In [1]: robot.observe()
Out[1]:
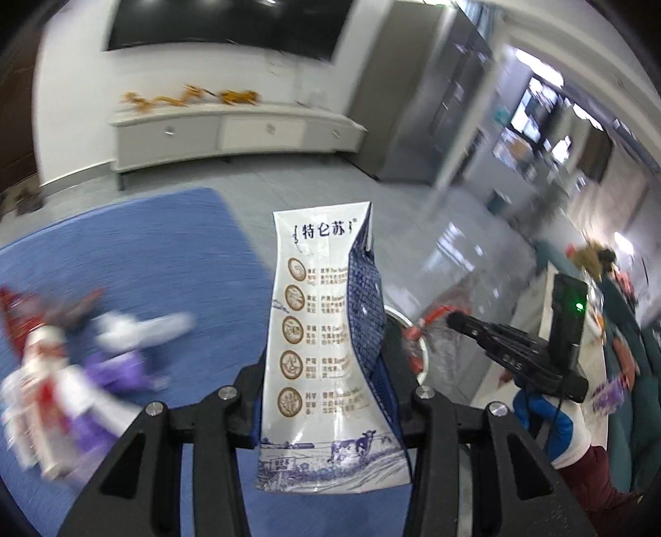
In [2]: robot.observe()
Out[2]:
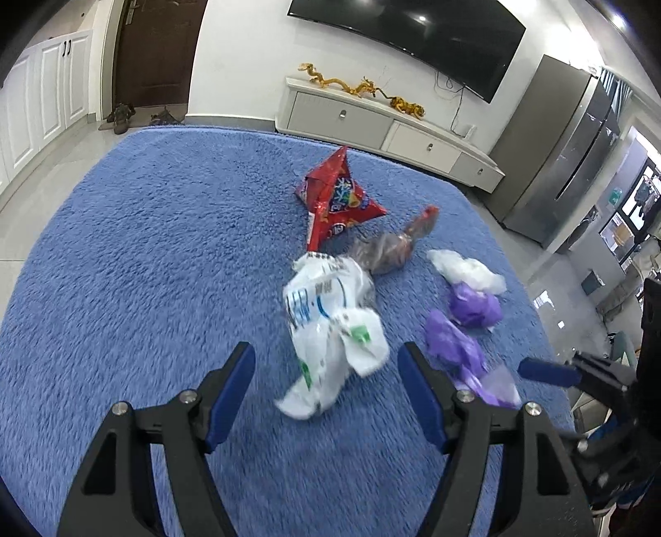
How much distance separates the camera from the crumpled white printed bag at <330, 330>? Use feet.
0.5 ft.

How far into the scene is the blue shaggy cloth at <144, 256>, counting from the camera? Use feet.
0.5 ft.

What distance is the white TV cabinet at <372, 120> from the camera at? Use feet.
4.1 ft.

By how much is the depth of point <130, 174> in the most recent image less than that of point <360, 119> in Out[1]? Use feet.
5.3 ft.

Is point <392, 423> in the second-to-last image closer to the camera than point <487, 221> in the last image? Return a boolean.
True

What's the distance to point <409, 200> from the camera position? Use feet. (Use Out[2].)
1.1 ft.

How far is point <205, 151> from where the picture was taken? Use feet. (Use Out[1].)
4.0 ft.

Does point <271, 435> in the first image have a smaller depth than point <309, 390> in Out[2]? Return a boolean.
True

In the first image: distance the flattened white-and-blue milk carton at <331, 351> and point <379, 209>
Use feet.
5.4 ft.

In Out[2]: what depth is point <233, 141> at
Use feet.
1.0 ft.

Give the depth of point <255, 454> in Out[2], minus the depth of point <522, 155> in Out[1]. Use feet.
-8.5 ft.

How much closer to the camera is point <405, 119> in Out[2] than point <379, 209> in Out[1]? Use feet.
1.3 ft.

